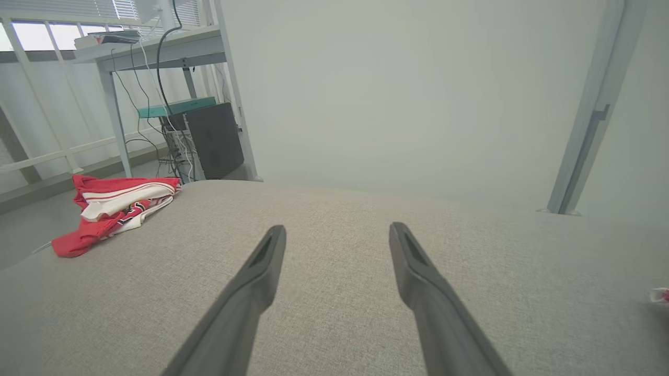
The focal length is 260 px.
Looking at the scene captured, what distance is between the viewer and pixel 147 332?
10.32 inches

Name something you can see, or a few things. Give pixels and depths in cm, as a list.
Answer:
- garment (115, 205): 44.5 cm

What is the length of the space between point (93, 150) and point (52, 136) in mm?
313

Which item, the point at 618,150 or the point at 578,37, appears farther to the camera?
the point at 618,150

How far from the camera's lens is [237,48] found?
826mm

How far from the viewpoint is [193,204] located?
1.704ft

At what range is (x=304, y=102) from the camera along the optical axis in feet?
2.69

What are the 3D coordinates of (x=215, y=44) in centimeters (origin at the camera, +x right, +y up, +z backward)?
(-42.0, 58.7, -90.1)

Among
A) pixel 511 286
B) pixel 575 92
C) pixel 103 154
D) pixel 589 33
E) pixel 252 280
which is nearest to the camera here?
pixel 252 280

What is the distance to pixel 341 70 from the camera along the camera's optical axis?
0.73 m

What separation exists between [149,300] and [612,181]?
95.3 centimetres

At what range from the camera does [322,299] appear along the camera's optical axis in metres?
0.27

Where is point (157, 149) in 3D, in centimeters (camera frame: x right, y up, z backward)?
(-167.1, 56.2, -240.8)

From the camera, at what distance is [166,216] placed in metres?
0.48

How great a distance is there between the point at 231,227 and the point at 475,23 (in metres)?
0.68

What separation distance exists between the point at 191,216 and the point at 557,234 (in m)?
0.58

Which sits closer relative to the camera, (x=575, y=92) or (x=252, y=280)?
(x=252, y=280)

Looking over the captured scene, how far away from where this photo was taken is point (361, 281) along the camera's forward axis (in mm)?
288
